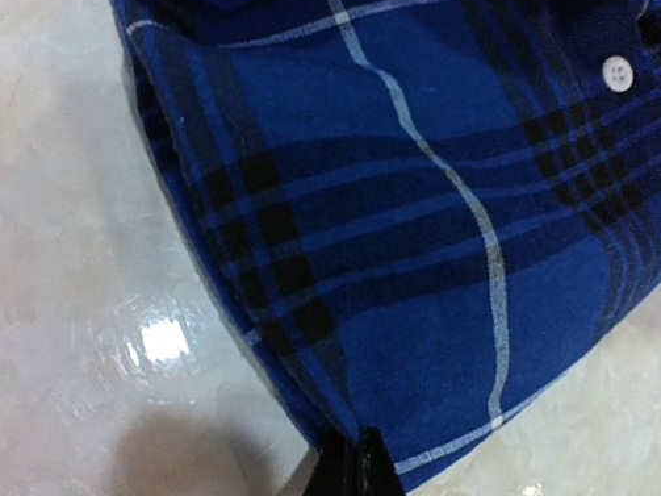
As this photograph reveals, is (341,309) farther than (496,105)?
No

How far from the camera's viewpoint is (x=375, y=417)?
89 mm

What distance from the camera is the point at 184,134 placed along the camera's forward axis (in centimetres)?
8.8

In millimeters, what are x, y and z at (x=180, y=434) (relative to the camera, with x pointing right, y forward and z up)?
(-34, 93, -43)

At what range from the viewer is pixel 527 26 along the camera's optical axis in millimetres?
119

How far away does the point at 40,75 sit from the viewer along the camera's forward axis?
4.35 inches

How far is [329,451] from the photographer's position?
0.269 ft

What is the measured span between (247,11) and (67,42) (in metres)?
0.063

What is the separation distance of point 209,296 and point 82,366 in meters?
0.036

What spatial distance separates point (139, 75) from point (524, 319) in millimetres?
124

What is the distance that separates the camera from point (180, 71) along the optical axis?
8.8cm

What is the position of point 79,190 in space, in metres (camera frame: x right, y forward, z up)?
(-0.066, 0.104, 0.014)

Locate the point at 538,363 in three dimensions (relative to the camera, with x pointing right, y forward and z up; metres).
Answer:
(0.051, 0.100, -0.029)

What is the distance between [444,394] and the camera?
0.092 m

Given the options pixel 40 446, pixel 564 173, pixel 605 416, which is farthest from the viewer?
pixel 605 416

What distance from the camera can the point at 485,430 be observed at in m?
0.104

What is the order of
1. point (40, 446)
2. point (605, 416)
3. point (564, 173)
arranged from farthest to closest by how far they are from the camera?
point (605, 416), point (564, 173), point (40, 446)

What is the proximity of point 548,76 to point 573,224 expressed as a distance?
51mm

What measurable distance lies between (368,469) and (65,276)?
81mm

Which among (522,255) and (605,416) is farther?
(605,416)

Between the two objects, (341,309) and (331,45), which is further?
(331,45)

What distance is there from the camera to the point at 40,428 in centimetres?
8.2

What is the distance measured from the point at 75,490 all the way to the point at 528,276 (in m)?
0.113
